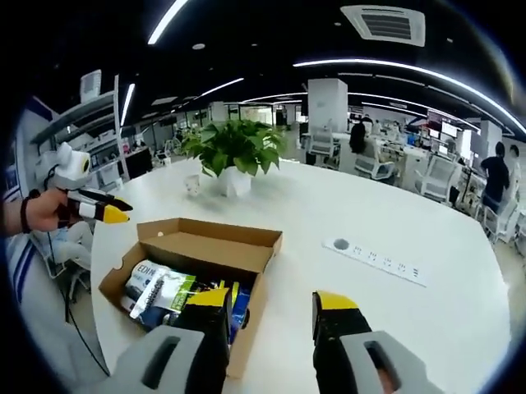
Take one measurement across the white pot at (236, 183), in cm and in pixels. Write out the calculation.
Actual span ≈ 12.9 cm
Edge pixels: (219, 181), (251, 181)
Span in the image = 251 - 219 = 32 px
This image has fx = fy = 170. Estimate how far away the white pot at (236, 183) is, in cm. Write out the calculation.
Distance from the camera = focal length × actual span / span in the image = 170 × 12.9 / 32 = 68.5 cm
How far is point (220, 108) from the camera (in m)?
5.263
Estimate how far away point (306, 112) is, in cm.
504.2
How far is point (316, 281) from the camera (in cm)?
31.8
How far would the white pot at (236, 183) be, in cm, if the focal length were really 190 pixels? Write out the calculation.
Distance from the camera = focal length × actual span / span in the image = 190 × 12.9 / 32 = 76.6 cm
